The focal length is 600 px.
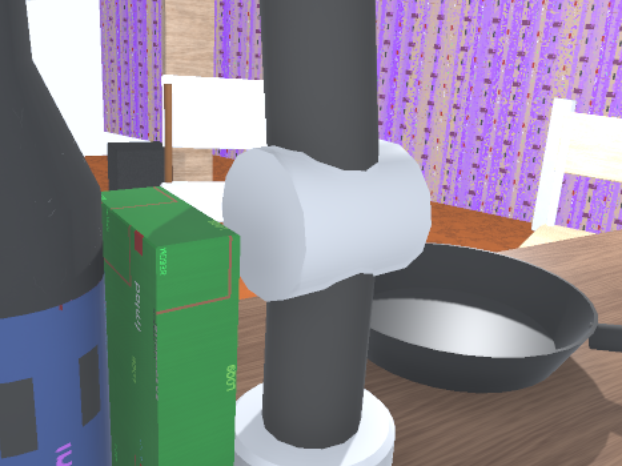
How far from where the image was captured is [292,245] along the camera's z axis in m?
0.28

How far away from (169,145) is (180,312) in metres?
2.04

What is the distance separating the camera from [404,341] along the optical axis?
0.44m

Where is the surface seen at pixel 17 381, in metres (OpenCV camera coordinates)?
(-0.107, 0.054, 0.230)

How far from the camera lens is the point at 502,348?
0.52m

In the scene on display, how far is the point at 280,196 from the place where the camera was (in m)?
0.28

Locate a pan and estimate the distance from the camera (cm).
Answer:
[498, 322], 56.4 cm

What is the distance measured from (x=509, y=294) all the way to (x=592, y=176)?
5.006 feet

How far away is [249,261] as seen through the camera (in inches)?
12.29

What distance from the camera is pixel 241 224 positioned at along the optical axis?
0.31 meters

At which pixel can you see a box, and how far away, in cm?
(171, 360), 25.9 cm

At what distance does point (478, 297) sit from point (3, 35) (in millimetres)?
511

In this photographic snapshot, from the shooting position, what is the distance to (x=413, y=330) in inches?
21.26

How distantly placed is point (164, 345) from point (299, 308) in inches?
3.11

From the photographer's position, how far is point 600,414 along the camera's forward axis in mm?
438

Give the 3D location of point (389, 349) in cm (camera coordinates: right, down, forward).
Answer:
(6.0, 8.8, 45.5)
